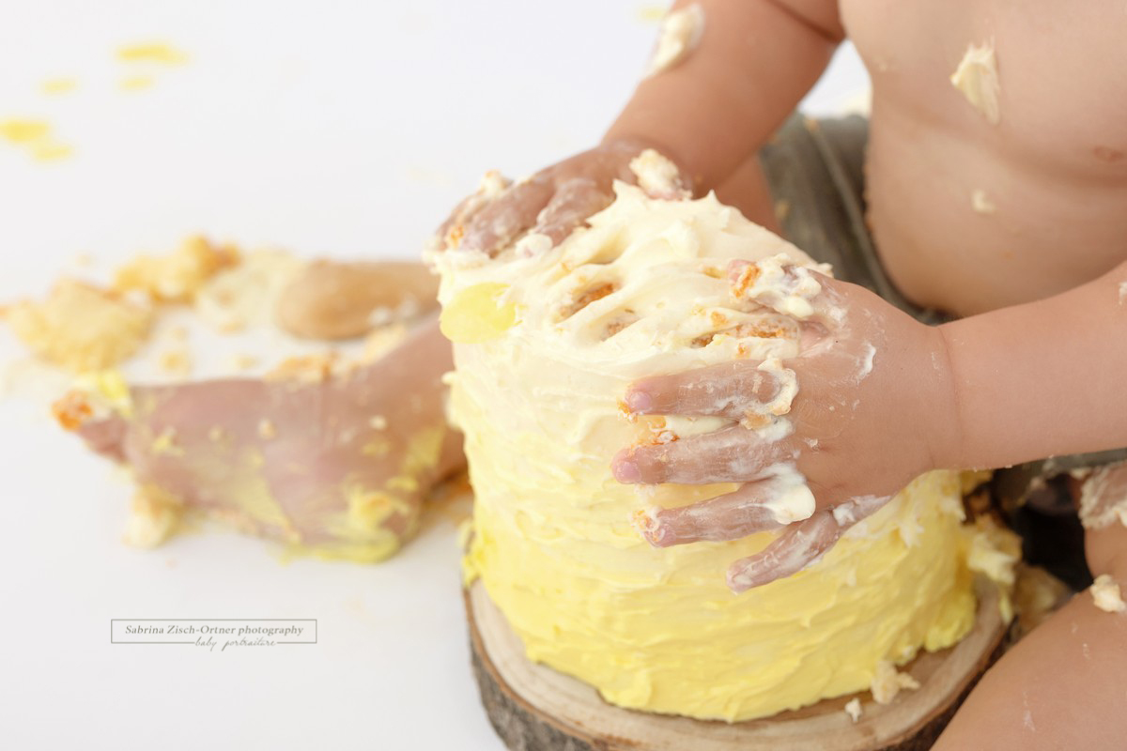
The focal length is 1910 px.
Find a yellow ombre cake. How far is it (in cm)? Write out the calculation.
Pixel: (580, 513)
Endpoints: (468, 252), (833, 693)
Span in pixels = sqrt((833 - 468)^2 + (693 - 252)^2) = 572 px
Actual span ≈ 16.0 cm
Depth = focal length * actual span / span in pixels = 1910 * 16.0 / 572 = 53.4 cm
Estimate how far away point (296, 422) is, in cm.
67.1
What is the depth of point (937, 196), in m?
0.603
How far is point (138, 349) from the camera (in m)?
0.773
